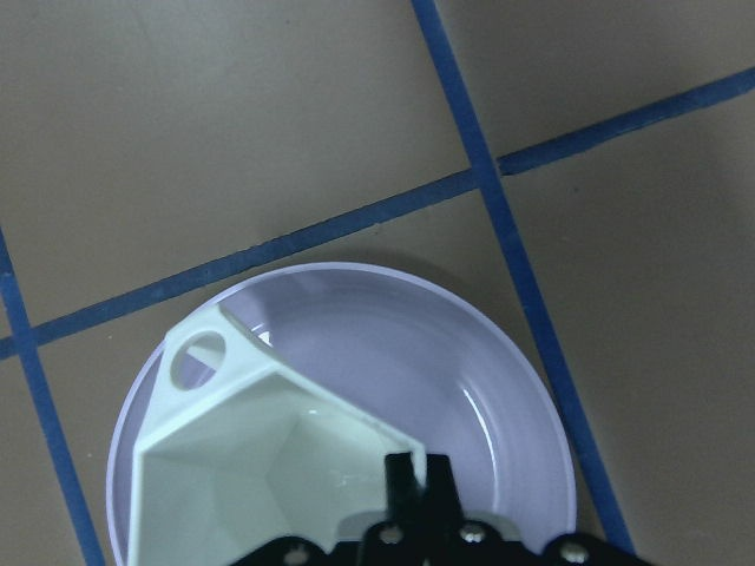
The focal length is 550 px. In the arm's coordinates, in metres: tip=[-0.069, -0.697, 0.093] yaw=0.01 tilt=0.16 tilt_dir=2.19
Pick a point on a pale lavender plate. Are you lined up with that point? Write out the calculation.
Pale lavender plate: at (472, 377)
Where the gripper would land: (426, 417)
Error right in the picture: about 0.020 m
Error up in the picture: about 0.019 m
Picture right, in the arm's axes = (cos(yaw), sin(yaw)) = (cos(0.01), sin(0.01)) = (1.000, 0.010)
Picture up, in the arm's axes = (-sin(yaw), cos(yaw)) = (-0.010, 1.000)
Move = error right * picture right + error up * picture up = 0.020 * (1.000, 0.010) + 0.019 * (-0.010, 1.000) = (0.020, 0.019) m
New position = tip + move = (-0.069, -0.697) + (0.020, 0.019) = (-0.049, -0.678) m
Distance to move = sqrt(0.020^2 + 0.019^2) = 0.028 m
Lined up (within 0.02 m)? 0.028 >= 0.02, so no
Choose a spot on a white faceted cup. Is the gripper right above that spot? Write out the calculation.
White faceted cup: at (248, 472)
Where the gripper would land: (426, 417)
Error right in the picture: about -0.066 m
Error up in the picture: about -0.010 m
Picture right, in the arm's axes = (cos(yaw), sin(yaw)) = (cos(0.01), sin(0.01)) = (1.000, 0.010)
Picture up, in the arm's axes = (-sin(yaw), cos(yaw)) = (-0.010, 1.000)
Move = error right * picture right + error up * picture up = -0.066 * (1.000, 0.010) + (-0.010) * (-0.010, 1.000) = (-0.066, -0.011) m
New position = tip + move = (-0.069, -0.697) + (-0.066, -0.011) = (-0.135, -0.708) m
Distance to move = sqrt((-0.066)^2 + (-0.011)^2) = 0.067 m
Lined up (within 0.02 m)? 0.067 >= 0.02, so no
